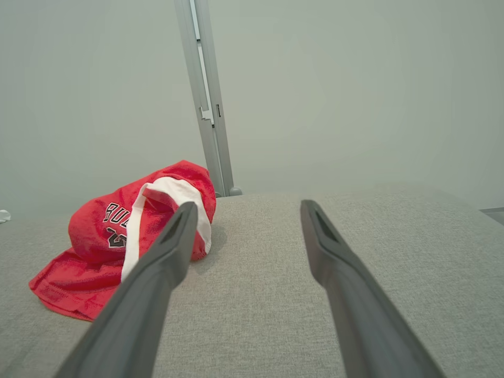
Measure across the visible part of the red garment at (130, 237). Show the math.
True size ≈ 23.4 cm
Edge pixels: (34, 292), (214, 190)
Apparent size = sqrt((214 - 34)^2 + (292 - 190)^2) = 207 px
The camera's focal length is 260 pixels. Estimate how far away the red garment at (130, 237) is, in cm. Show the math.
Depth = focal length * true size / apparent size = 260 * 23.4 / 207 = 29.4 cm
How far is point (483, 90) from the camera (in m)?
0.690
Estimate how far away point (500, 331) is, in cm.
20.6
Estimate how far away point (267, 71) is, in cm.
68.6
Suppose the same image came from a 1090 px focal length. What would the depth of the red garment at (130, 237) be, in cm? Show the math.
Depth = focal length * true size / apparent size = 1090 * 23.4 / 207 = 123.2 cm
